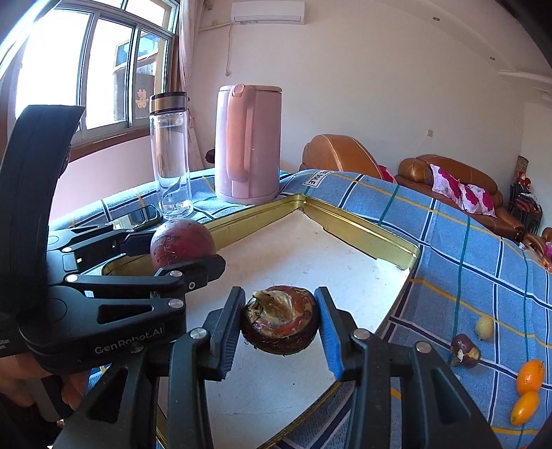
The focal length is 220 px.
What distance separates the surface at (268, 247) from the camera?
[a] 13.3 centimetres
[b] 55.4 centimetres
[c] 27.1 centimetres
[c]

Determine whether the surface at (392, 69) or the surface at (248, 246) is closer to the camera.
[a] the surface at (392, 69)
[b] the surface at (248, 246)
[b]

Camera distance of the surface at (300, 392)?
[a] 1.8 centimetres
[b] 11.7 centimetres
[c] 6.3 centimetres
[d] 3.4 centimetres
[b]

distance camera the surface at (355, 311)
[a] 7.5 centimetres
[b] 18.7 centimetres
[c] 11.8 centimetres
[d] 4.7 centimetres
[b]

Distance from the surface at (324, 95) to the surface at (368, 136)?
[a] 25.4 centimetres
[b] 70.2 centimetres
[c] 42.2 centimetres
[b]

the camera and the surface at (368, 136) less than 90 centimetres apart?
[a] No
[b] Yes
[a]

distance the surface at (355, 311) and the surface at (268, 247)
[a] 13.2 centimetres
[b] 6.5 centimetres
[c] 3.2 centimetres
[a]

What's the range from the camera to the surface at (324, 95)?
[a] 204.9 centimetres
[b] 110.4 centimetres
[a]

